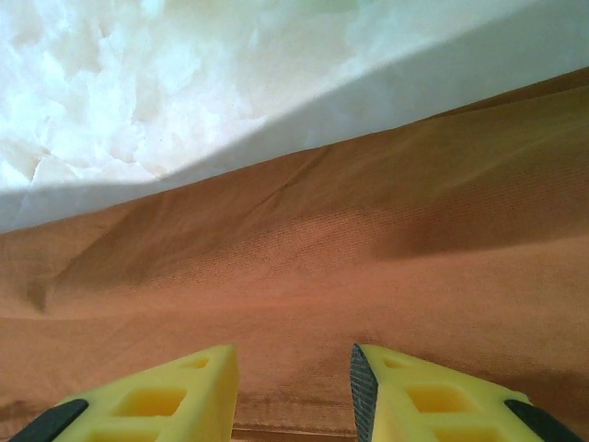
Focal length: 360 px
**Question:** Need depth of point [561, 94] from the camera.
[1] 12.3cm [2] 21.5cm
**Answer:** [1] 12.3cm

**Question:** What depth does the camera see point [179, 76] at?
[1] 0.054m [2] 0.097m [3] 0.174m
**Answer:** [3] 0.174m

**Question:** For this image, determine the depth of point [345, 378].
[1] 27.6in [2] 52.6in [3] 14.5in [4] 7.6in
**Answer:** [4] 7.6in

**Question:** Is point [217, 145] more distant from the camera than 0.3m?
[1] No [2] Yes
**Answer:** [1] No

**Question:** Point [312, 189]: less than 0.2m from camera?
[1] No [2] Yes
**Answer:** [2] Yes

